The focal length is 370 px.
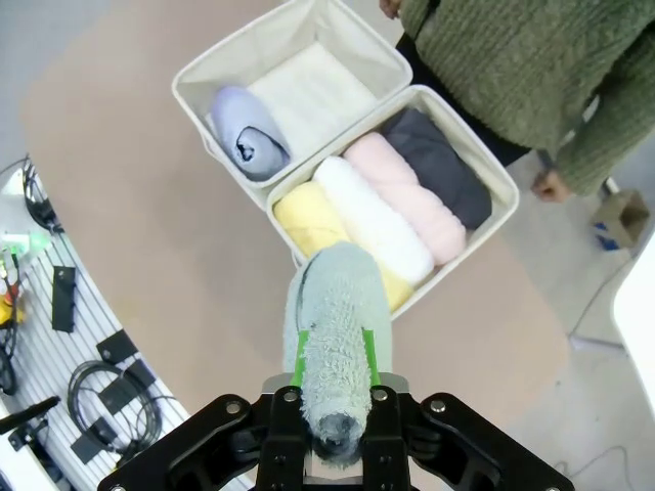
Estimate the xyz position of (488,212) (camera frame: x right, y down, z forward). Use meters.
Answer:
(0.234, -0.062, 0.522)

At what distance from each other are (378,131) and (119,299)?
505 mm

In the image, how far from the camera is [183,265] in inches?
22.41

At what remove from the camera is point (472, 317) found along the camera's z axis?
1.908 feet

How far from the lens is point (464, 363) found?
22.67 inches

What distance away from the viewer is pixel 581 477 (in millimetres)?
1473

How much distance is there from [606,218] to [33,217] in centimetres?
214.7

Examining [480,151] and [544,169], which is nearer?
[480,151]

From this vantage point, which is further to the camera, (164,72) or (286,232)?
(164,72)

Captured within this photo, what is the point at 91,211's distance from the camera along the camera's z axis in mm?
568

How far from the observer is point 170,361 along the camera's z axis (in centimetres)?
55.7

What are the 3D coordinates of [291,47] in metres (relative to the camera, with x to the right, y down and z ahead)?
(-0.069, -0.344, 0.554)

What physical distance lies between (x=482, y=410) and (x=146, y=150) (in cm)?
74.1

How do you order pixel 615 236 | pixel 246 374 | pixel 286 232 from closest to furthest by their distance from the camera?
pixel 286 232 → pixel 246 374 → pixel 615 236

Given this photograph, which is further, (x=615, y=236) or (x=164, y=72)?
(x=615, y=236)

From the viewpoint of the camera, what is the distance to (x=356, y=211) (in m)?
0.491

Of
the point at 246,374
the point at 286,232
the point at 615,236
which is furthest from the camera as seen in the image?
the point at 615,236

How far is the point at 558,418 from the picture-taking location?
1490mm

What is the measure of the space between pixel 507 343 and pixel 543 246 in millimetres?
1207

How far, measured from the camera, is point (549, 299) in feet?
5.032

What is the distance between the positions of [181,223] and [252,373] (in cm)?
26.9

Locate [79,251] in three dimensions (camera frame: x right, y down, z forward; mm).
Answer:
(-455, -4, 562)

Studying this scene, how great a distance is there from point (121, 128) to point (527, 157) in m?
1.677
